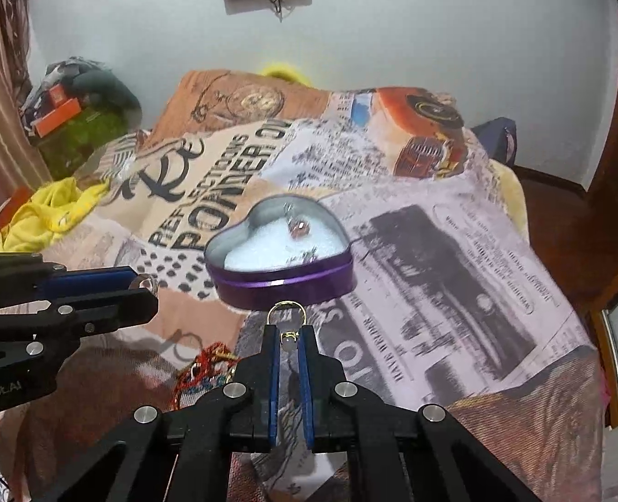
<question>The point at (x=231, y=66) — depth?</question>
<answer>About 122.2 cm.</answer>
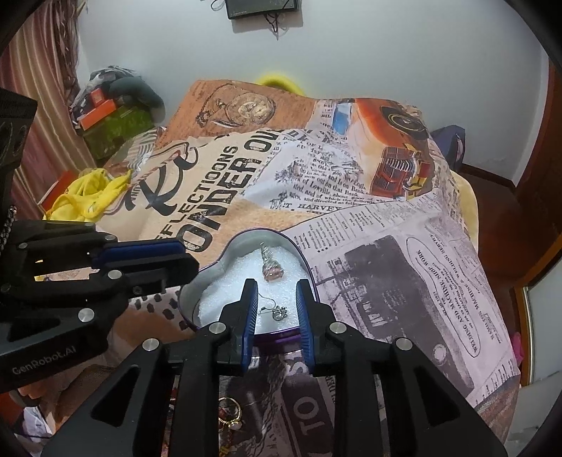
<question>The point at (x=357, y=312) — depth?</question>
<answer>About 15.0 cm.</answer>
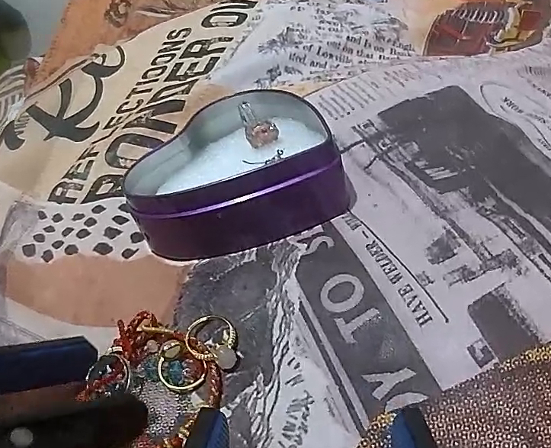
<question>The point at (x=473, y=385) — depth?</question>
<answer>About 12.7 cm.</answer>
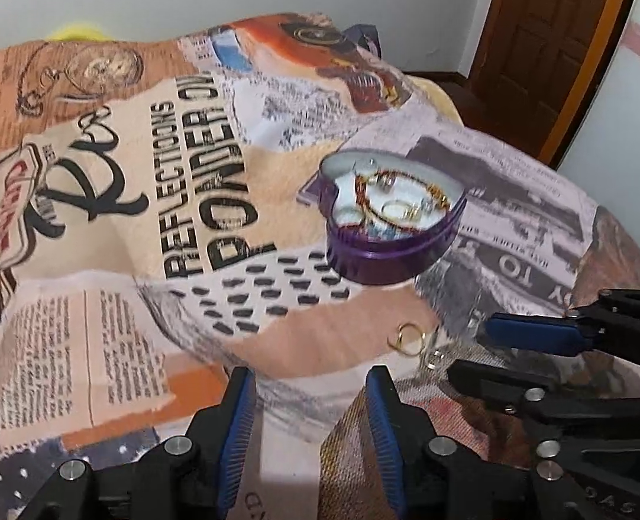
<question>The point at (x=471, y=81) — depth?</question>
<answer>About 195.7 cm.</answer>
